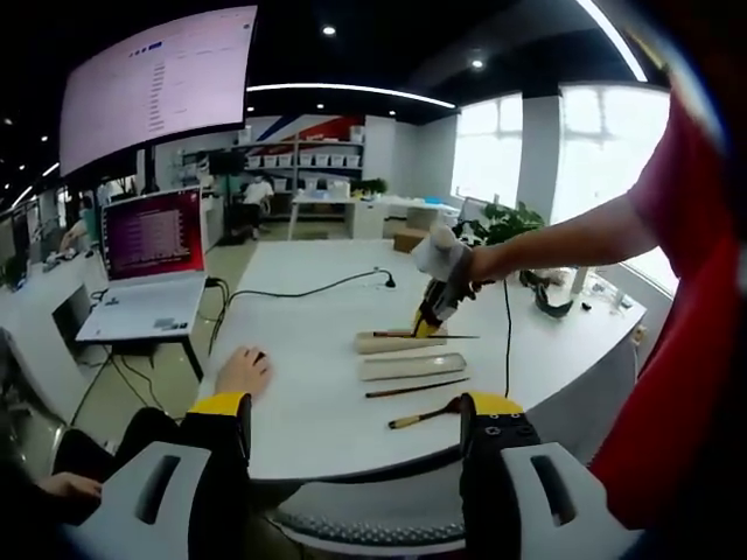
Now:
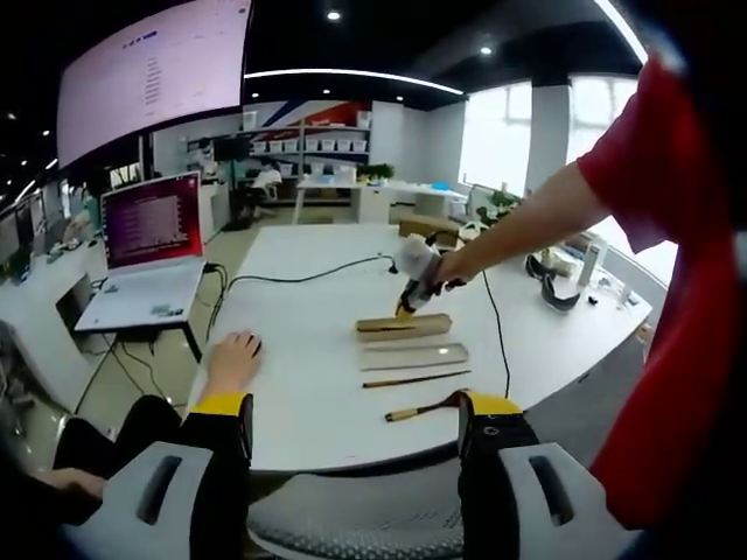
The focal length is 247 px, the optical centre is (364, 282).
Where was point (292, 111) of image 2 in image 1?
[286, 126]
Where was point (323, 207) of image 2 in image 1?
[317, 222]
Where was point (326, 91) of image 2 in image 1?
[320, 106]
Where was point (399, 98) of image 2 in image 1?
[392, 113]
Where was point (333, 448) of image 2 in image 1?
[340, 455]
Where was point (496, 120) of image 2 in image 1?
[488, 133]
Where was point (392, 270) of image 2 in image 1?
[389, 284]
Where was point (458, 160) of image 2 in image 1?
[450, 174]
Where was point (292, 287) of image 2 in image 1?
[293, 302]
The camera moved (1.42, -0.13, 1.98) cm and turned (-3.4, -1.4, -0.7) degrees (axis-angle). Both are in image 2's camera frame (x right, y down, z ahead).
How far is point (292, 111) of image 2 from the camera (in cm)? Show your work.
Same point in image 1: (286, 126)
Lens distortion: too large to triangulate
Estimated depth ≈ 478.2 cm
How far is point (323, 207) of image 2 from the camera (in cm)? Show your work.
Same point in image 1: (317, 222)
Lens distortion: small
Corrected for the turn = (317, 222) rotated by (3.4, 1.4, 0.7) degrees = (323, 206)
Disparity in y = 206 - 207 = -1 px, too small to triangulate
Estimated depth ≈ 490.2 cm
